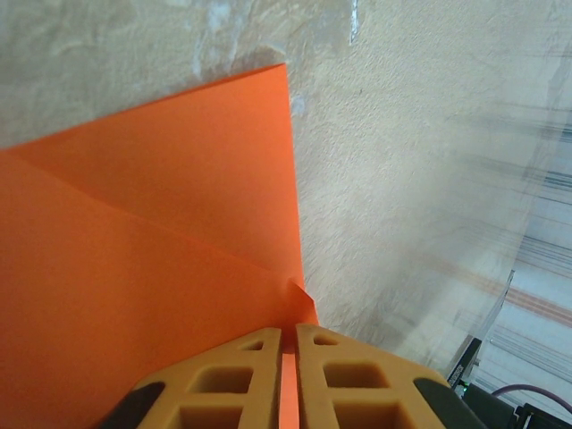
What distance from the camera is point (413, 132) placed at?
0.394 feet

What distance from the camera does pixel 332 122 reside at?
84 millimetres

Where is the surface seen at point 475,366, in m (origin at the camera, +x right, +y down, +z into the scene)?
(0.290, 0.233, 0.519)

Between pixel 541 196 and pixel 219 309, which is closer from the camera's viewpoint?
pixel 219 309

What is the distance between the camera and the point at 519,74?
0.204 m

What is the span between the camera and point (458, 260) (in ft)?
0.792

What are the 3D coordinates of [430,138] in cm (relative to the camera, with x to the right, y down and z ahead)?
(5.7, -2.8, 13.4)

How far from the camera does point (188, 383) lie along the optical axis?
0.207 ft

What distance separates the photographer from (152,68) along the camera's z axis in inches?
1.93

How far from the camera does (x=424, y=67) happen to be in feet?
0.363

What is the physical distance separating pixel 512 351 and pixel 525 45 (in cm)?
66.4

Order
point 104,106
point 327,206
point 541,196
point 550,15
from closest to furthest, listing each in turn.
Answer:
point 104,106, point 327,206, point 550,15, point 541,196

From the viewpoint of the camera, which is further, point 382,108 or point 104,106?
point 382,108

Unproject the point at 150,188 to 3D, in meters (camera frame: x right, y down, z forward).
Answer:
(-0.021, -0.004, 0.054)

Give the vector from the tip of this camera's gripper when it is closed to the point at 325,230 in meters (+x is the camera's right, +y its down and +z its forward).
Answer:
(0.011, -0.029, 0.004)

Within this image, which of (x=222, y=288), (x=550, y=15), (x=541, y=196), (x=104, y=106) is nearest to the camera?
(x=104, y=106)

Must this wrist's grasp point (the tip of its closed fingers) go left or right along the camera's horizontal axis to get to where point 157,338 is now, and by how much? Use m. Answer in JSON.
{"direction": "left", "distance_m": 0.024}

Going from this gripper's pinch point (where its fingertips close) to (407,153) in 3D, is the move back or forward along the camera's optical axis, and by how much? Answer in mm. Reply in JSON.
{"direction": "forward", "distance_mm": 28}

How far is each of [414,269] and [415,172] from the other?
6.0 cm

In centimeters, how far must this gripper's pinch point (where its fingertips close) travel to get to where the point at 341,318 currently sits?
3.8

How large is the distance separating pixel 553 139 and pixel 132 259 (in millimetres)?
536

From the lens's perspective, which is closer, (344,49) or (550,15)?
(344,49)

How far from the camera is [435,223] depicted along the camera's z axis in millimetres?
174

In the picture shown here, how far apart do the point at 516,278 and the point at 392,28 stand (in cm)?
67.4

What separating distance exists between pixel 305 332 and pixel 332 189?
0.121 feet

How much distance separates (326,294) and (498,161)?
0.632 ft

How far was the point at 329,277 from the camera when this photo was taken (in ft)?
0.355
